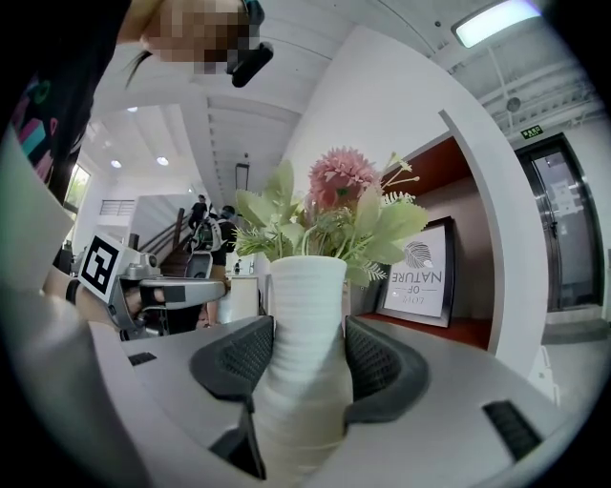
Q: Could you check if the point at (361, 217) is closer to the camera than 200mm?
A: Yes.
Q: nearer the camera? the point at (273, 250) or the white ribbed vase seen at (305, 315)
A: The white ribbed vase seen at (305, 315).
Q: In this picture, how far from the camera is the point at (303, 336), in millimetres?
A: 89mm.
